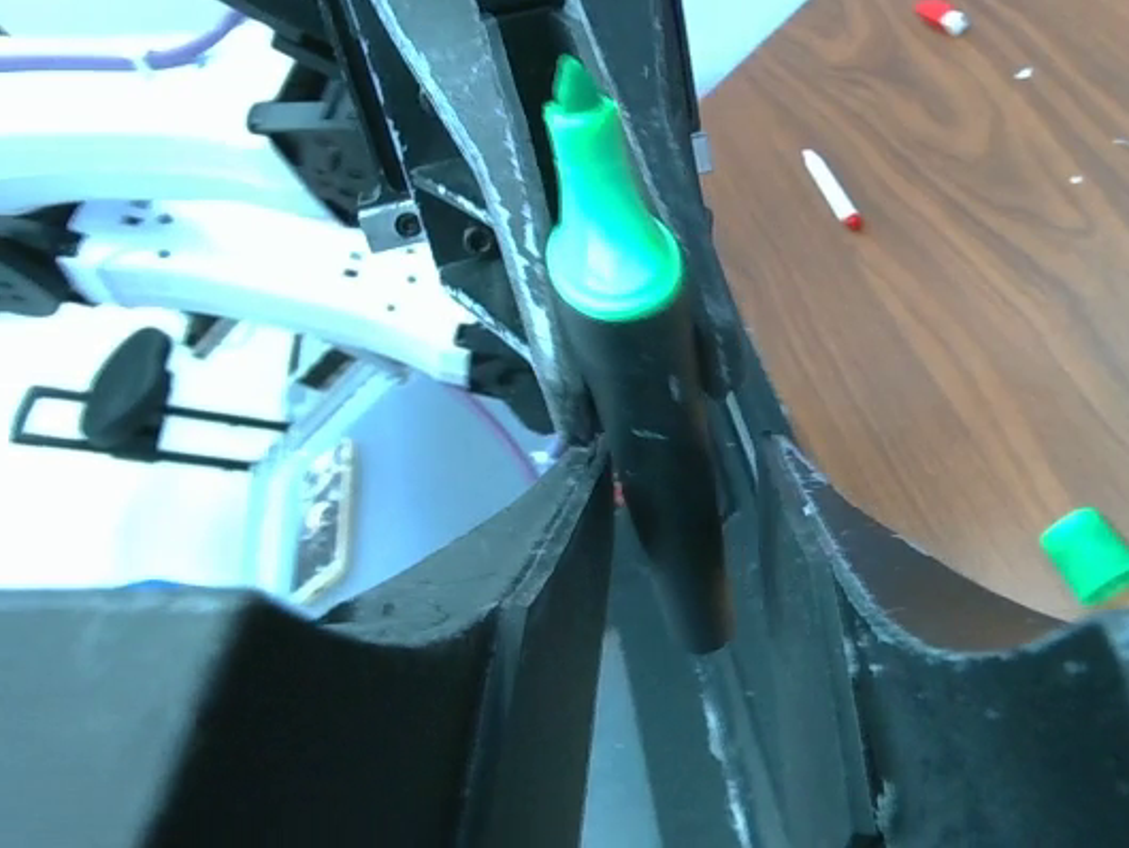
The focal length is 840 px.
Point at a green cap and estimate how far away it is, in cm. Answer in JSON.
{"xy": [1083, 544], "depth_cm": 32.8}
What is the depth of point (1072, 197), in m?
0.415
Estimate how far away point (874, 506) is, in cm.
41.4
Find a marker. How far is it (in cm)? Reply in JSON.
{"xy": [816, 167], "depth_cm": 54.6}
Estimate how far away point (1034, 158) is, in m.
0.440
